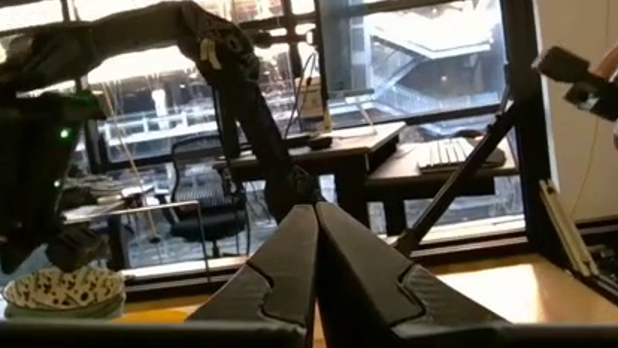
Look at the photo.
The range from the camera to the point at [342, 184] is 1.2 meters.
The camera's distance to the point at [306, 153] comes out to 1.2 meters.
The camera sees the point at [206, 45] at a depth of 0.6 meters.
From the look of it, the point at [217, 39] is 0.6 meters from the camera.
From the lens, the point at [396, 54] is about 3.3 meters away.
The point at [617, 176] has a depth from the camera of 2.9 meters.
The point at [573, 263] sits 0.7 meters from the camera.
